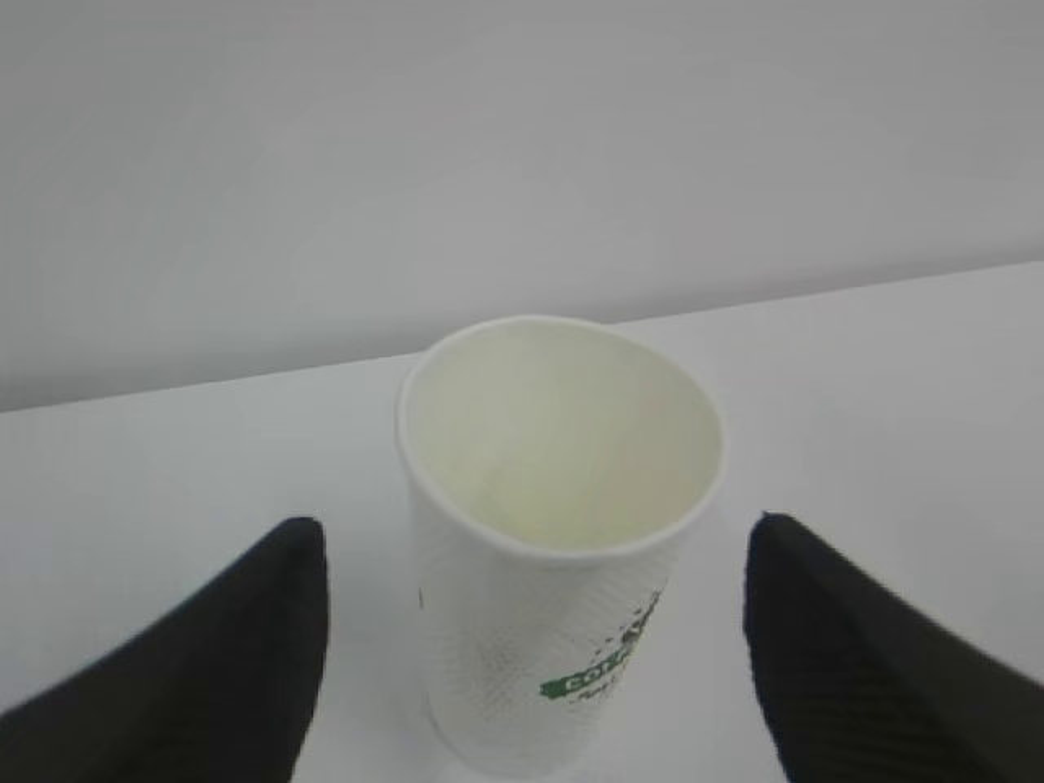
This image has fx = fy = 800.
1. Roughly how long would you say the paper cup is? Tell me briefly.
Along its longest axis, the paper cup measures 4.7in.
